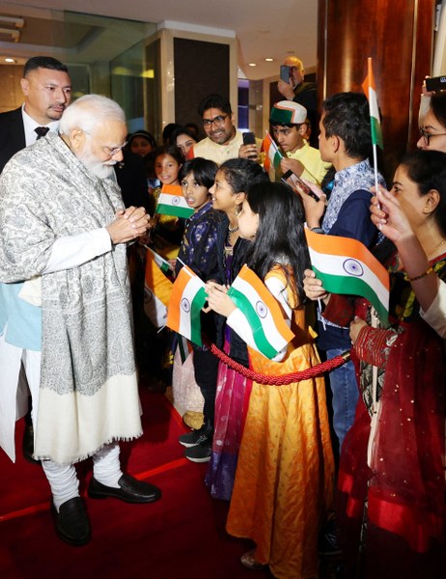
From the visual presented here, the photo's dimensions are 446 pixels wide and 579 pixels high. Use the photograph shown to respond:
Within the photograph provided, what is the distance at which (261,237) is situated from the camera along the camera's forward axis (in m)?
1.87

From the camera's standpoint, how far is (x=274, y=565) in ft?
5.93

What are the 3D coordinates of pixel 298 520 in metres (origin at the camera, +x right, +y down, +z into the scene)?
(0.27, 0.83, 1.76)

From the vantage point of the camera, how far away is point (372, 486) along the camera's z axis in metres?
1.46

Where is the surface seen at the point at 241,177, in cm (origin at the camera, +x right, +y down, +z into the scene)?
(9, -55, 239)

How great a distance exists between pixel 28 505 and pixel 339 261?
1886 millimetres

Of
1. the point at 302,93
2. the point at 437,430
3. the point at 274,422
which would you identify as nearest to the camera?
the point at 437,430

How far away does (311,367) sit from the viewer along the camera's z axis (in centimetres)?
188

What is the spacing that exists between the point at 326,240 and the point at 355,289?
0.17 m

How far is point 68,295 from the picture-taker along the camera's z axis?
1.90 meters

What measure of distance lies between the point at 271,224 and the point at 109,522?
149cm

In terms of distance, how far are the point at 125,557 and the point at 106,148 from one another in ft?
5.40

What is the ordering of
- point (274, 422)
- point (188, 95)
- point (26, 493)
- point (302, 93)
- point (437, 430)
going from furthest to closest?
point (188, 95) → point (302, 93) → point (26, 493) → point (274, 422) → point (437, 430)

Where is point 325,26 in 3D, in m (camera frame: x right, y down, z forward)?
(0.61, -1.56, 2.91)

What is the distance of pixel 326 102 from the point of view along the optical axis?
6.75ft

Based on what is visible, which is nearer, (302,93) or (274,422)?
(274,422)

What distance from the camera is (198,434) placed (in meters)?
2.80

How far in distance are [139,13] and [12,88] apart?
4.54m

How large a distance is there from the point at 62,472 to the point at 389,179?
7.49ft

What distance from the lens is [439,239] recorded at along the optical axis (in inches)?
57.0

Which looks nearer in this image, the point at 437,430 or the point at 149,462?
the point at 437,430

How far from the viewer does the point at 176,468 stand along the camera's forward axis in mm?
2588
